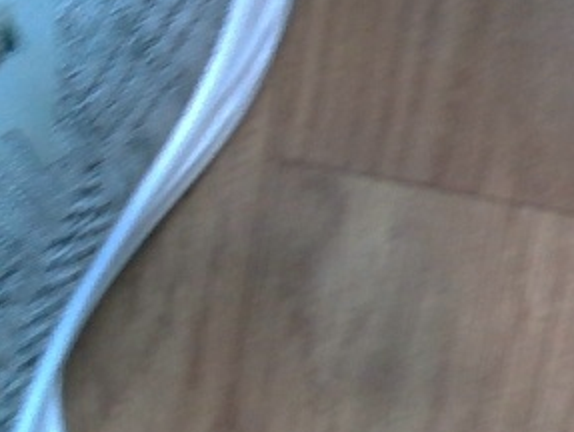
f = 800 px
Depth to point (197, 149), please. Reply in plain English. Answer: Depth: 16.1cm.
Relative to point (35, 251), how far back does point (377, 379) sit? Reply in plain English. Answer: Point (377, 379) is 5.6cm farther back.
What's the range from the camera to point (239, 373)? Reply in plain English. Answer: The depth is 18.2cm.
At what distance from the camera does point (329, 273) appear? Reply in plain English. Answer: Maybe 17.8cm.
